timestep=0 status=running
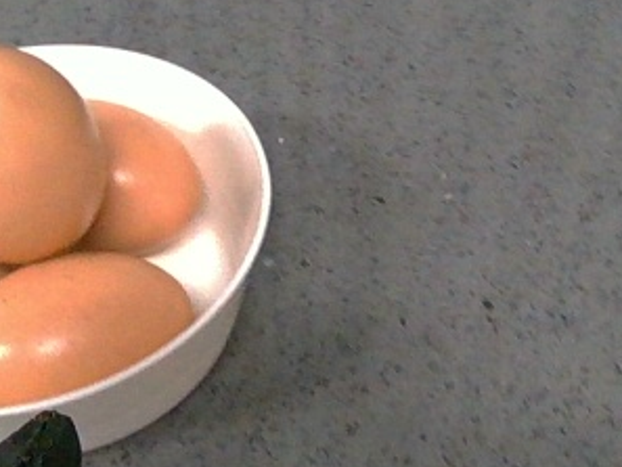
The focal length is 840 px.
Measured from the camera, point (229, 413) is 216 mm away.
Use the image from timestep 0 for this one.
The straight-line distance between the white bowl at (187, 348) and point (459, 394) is 80 mm.
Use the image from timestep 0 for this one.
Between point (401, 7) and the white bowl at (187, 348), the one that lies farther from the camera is point (401, 7).
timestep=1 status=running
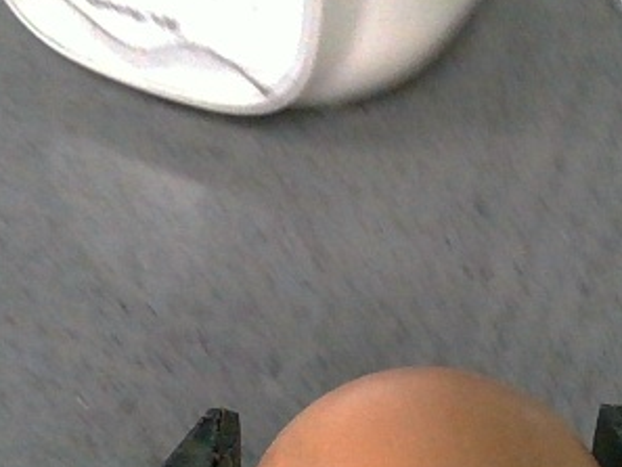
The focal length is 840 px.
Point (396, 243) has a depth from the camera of 310 mm.
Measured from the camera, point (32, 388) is 271 mm away.
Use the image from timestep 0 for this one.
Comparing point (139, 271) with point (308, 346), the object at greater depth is point (308, 346).
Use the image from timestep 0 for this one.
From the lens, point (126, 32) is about 327 mm away.
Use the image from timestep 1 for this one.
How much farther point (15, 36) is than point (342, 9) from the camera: 115 mm.
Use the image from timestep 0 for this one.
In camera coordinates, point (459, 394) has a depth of 221 mm.
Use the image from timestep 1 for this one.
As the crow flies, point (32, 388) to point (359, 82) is 164 mm.
